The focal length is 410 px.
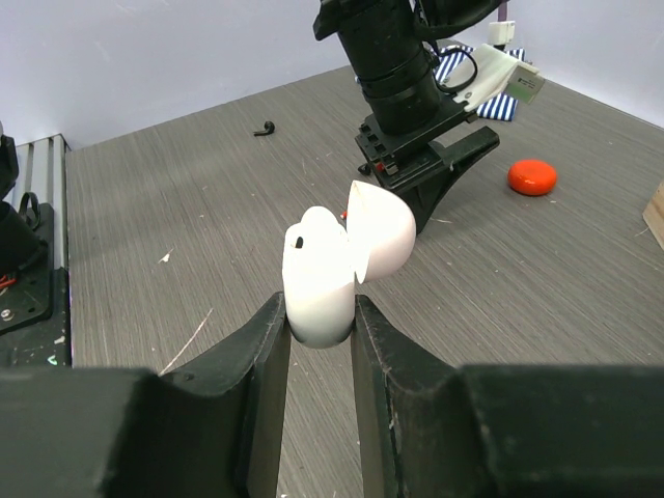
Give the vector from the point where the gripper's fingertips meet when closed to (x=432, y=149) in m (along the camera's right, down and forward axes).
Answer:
(0.091, -0.105, 0.194)

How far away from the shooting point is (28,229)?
1.392 feet

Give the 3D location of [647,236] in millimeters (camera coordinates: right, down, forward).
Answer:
(305, -17, 382)

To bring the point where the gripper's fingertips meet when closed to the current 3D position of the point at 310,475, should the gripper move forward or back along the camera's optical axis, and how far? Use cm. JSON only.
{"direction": "forward", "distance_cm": 12.0}

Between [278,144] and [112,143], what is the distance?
27.0cm

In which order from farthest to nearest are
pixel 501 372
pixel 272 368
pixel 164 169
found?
pixel 164 169 → pixel 272 368 → pixel 501 372

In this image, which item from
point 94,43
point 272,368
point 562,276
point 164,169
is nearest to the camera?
point 272,368

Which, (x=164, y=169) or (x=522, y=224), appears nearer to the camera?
(x=522, y=224)

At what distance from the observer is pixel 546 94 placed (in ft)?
1.93

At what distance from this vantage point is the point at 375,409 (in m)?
0.07

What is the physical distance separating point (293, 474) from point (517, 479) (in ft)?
0.91

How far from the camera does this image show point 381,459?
64 mm

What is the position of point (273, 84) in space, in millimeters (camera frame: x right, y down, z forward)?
(-97, -311, 746)

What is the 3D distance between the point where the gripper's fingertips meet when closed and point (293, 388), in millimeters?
187

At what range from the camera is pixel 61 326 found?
378 mm

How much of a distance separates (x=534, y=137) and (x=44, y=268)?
59.2 centimetres

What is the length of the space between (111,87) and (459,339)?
645 mm

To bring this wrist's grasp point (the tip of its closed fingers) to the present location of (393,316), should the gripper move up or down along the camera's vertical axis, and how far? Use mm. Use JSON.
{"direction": "down", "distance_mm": 36}

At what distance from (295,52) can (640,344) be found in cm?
66.8

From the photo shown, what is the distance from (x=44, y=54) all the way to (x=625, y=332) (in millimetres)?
780

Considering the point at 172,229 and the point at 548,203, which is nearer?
the point at 548,203

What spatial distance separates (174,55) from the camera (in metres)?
0.65

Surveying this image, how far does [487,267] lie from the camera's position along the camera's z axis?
1.236ft

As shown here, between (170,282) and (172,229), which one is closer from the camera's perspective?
(170,282)

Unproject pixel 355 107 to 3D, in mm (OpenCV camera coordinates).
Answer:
(44, -223, 620)

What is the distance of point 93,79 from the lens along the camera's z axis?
62.8cm

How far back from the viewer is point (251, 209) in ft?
1.55
